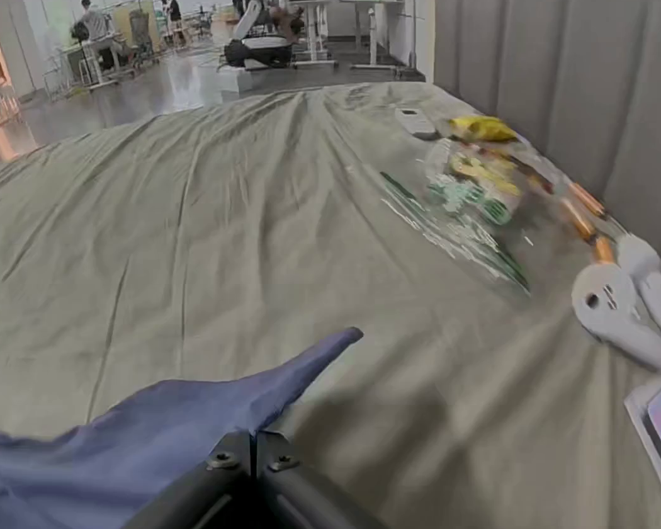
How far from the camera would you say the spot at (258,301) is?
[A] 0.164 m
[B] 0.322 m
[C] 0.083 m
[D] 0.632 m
B
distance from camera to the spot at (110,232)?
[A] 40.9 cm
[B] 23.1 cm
A
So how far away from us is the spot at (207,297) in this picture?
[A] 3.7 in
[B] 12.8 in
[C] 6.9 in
B
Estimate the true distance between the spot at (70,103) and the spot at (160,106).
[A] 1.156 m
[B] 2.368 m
B
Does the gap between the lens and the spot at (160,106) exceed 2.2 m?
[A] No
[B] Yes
B
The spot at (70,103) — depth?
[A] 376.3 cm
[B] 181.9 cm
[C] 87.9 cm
A
